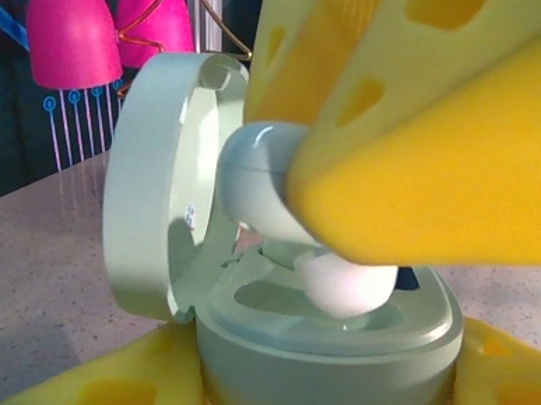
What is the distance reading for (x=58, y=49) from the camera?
19.75 inches

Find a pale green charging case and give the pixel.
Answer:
(329, 381)

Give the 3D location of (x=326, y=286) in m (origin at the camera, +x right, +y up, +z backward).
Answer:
(0.007, -0.011, -0.069)

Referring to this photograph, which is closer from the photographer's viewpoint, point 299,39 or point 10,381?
point 299,39

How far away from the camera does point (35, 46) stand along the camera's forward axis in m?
0.508

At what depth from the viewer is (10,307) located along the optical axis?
46.0cm

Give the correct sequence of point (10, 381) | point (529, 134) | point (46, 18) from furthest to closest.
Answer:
point (46, 18)
point (10, 381)
point (529, 134)

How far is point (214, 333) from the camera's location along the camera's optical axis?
0.072 m

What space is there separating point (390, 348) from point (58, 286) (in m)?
0.463

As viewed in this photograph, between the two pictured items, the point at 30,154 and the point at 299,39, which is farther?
the point at 30,154

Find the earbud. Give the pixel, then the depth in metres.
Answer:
(347, 286), 0.069 metres

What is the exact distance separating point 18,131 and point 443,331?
639mm

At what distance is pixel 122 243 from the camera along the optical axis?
69 mm

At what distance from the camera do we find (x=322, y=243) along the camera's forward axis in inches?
2.39

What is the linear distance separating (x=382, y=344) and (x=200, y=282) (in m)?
0.034

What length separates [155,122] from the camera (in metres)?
0.070

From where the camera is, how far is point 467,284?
497mm

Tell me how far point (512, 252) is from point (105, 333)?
422mm

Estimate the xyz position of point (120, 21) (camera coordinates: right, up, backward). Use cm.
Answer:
(-15.9, 19.4, -58.4)
